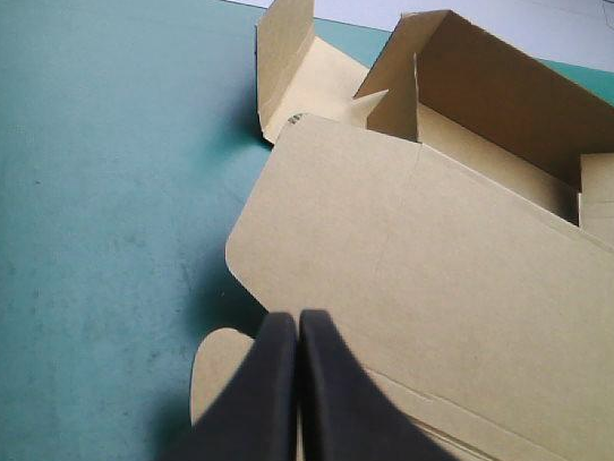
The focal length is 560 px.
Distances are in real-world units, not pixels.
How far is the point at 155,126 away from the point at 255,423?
39.4cm

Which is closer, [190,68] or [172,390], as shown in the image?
[172,390]

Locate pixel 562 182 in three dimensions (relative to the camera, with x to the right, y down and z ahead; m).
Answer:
(0.265, -0.050, 0.592)

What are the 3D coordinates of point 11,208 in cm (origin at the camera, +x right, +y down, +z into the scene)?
(-18.7, -1.4, 35.3)

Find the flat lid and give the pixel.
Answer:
[444,302]

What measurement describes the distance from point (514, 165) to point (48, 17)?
0.45 meters

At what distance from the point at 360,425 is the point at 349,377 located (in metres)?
0.01

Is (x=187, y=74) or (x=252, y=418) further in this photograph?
(x=187, y=74)

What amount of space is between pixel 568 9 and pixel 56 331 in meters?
1.83

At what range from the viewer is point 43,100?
405 mm

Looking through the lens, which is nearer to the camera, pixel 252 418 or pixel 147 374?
pixel 252 418

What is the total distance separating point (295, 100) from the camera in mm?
504

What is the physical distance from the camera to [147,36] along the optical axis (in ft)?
1.60

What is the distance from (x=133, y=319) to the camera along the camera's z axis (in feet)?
1.15

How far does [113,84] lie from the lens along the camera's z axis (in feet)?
1.45

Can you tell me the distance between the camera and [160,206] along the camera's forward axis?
402 millimetres

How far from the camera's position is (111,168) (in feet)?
1.31

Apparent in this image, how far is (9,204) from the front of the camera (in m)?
0.35
